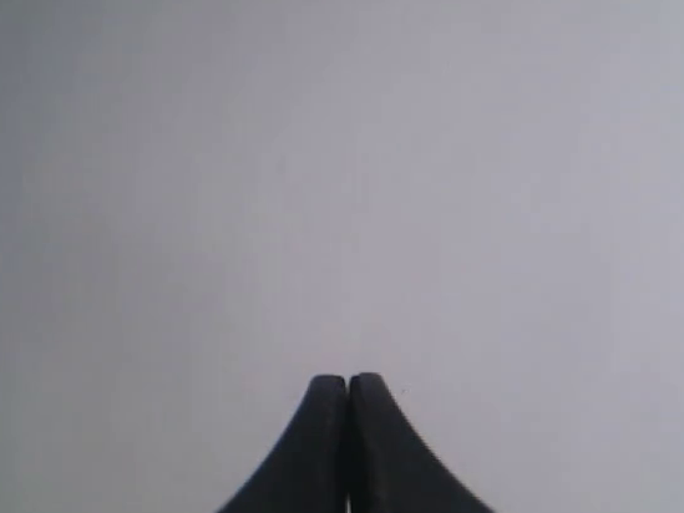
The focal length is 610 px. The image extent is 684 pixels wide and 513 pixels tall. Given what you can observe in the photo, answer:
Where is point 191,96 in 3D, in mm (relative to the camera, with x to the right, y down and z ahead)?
(-161, -171, 656)

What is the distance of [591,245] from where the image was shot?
588 millimetres

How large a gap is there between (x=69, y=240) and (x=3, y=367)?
0.167 m

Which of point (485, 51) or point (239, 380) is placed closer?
point (485, 51)

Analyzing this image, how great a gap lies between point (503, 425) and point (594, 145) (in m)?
0.284

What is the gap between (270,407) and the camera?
0.651m

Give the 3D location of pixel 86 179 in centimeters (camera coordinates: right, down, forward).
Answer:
(-28.0, -8.4, 67.5)

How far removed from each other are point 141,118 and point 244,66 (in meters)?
0.127

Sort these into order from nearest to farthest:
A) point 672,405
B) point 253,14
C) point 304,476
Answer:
point 304,476 → point 672,405 → point 253,14

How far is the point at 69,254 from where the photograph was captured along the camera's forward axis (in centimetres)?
68.2

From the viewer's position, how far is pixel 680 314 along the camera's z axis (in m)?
0.572

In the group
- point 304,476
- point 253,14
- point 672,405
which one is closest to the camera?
point 304,476

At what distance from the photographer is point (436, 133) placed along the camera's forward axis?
2.025 feet

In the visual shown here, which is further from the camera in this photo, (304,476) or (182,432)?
(182,432)

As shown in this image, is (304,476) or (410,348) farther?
(410,348)

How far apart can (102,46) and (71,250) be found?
225mm

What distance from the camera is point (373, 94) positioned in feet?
2.058

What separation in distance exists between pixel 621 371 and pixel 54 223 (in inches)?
23.84

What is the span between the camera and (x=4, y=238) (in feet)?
2.265

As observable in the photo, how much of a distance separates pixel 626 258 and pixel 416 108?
0.809 feet

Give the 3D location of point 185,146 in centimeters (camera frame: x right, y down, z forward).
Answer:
(-16.9, -11.9, 66.0)

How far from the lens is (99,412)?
691 mm

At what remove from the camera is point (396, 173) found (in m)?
0.624
